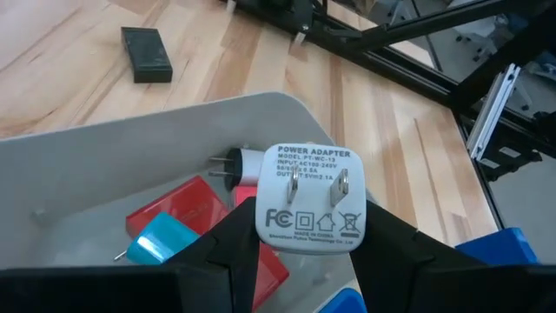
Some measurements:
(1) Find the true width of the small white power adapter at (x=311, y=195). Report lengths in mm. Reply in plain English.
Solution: Measured across, the small white power adapter at (x=311, y=195) comes to 33 mm.
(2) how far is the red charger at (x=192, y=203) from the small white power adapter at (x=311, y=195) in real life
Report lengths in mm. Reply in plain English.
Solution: The actual distance between the small white power adapter at (x=311, y=195) and the red charger at (x=192, y=203) is close to 126 mm.
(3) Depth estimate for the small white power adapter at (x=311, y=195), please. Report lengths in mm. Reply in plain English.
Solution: In camera coordinates, the small white power adapter at (x=311, y=195) has a depth of 84 mm.
